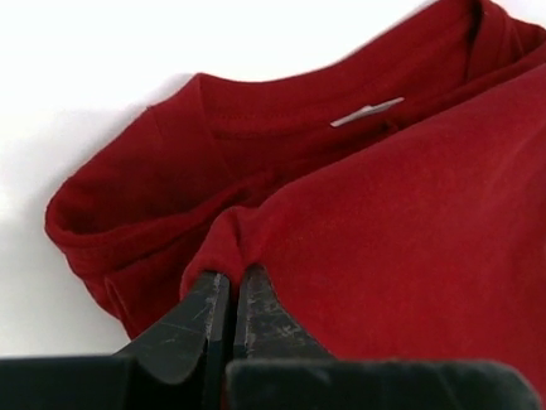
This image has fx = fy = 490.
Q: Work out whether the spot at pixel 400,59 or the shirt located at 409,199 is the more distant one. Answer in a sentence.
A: Depth comparison of the spot at pixel 400,59 and the shirt located at 409,199: the farther is the spot at pixel 400,59.
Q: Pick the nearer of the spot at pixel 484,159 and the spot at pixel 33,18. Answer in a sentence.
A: Between the spot at pixel 33,18 and the spot at pixel 484,159, the nearer to the camera turns out to be the spot at pixel 33,18.
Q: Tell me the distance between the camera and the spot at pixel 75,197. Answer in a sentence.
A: The spot at pixel 75,197 lies at roughly 7.1 inches from the camera.
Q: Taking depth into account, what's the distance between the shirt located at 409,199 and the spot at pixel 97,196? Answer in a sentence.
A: A string stretched from the shirt located at 409,199 to the spot at pixel 97,196 would measure 4.8 inches.
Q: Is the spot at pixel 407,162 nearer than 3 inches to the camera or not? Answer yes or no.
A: no
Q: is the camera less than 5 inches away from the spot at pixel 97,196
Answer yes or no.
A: no
